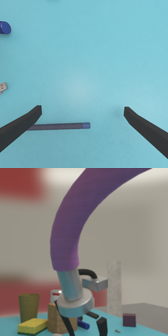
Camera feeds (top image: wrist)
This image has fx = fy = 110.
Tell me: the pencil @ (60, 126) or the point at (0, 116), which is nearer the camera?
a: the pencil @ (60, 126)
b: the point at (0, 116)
a
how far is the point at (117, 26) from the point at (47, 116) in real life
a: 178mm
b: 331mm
a
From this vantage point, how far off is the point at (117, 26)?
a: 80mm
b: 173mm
b
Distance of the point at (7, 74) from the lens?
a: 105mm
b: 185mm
b
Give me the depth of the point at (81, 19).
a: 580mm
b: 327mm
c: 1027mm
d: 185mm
d
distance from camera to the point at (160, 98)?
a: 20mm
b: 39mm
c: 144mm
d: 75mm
c
